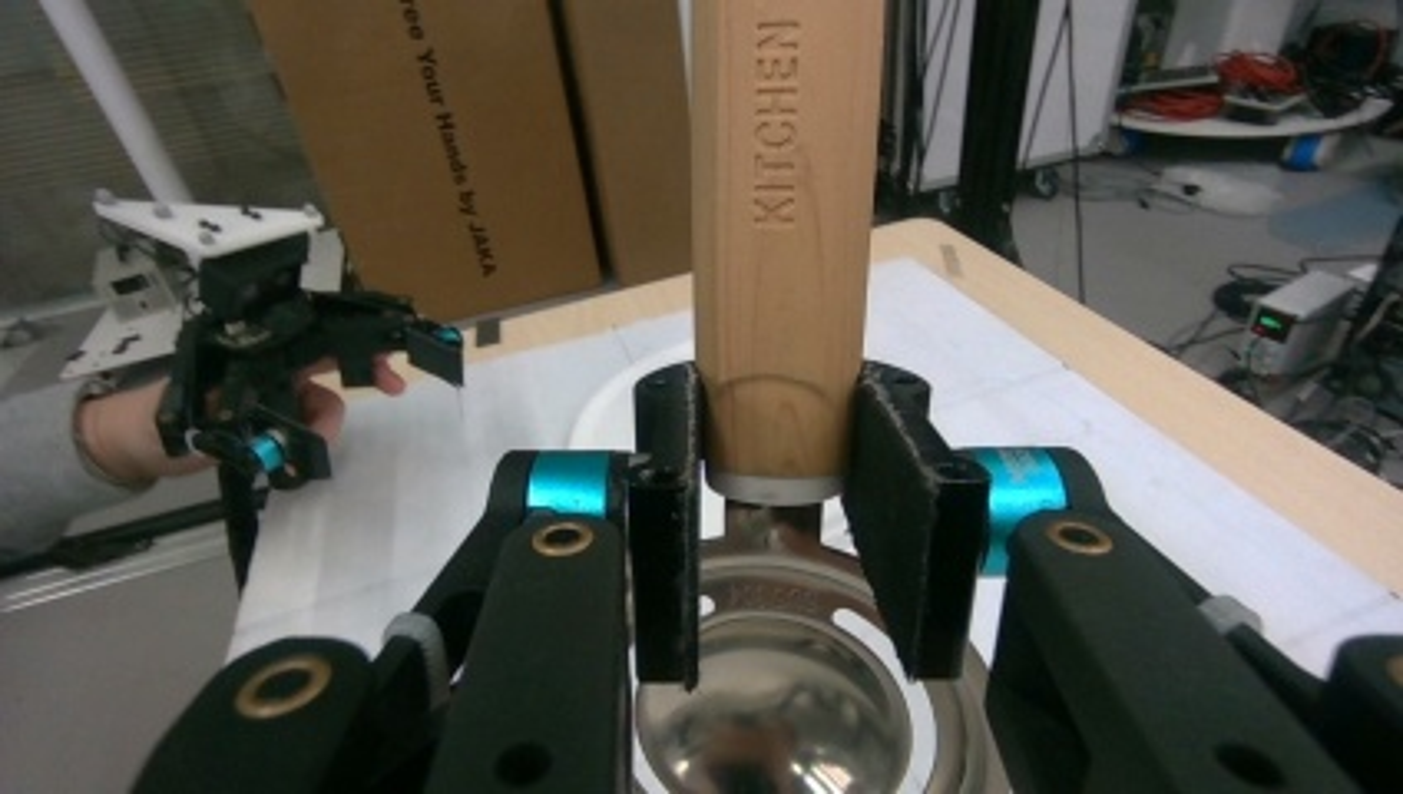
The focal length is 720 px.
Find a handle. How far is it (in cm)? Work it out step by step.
Pixel: (785, 54)
Opposite edges: (696, 253), (868, 253)
Span in the image = 868 - 696 = 172 px
Actual span: about 2.3 cm
Distance from the camera = focal length * actual span / span in the image = 720 * 2.3 / 172 = 9.6 cm
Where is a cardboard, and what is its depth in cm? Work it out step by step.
Pixel: (421, 77)
Opposite edges: (315, 168), (569, 118)
Span in the image = sqrt((569 - 315)^2 + (168 - 118)^2) = 259 px
Actual span: about 61.7 cm
Distance from the camera = focal length * actual span / span in the image = 720 * 61.7 / 259 = 171.5 cm
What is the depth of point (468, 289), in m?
1.975
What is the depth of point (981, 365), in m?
0.473
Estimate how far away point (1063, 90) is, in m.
2.067
